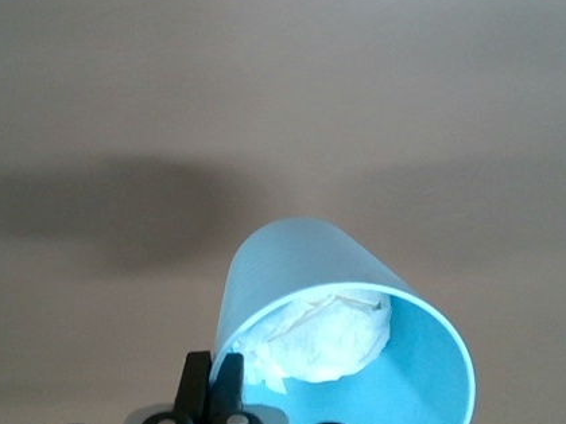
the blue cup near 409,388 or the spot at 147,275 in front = The blue cup near 409,388.
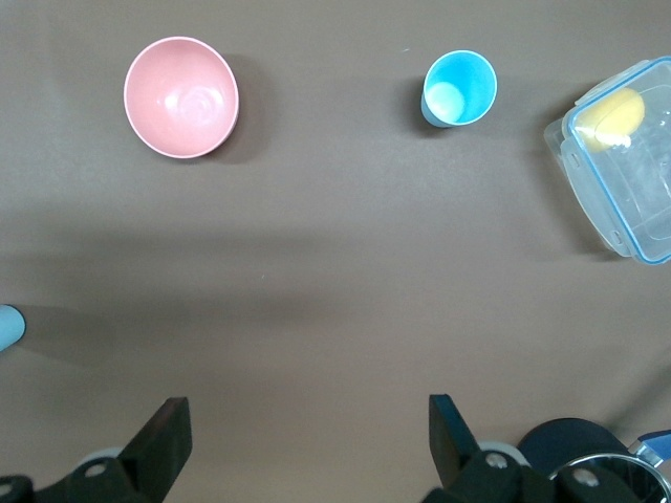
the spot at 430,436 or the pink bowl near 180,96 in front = The spot at 430,436.
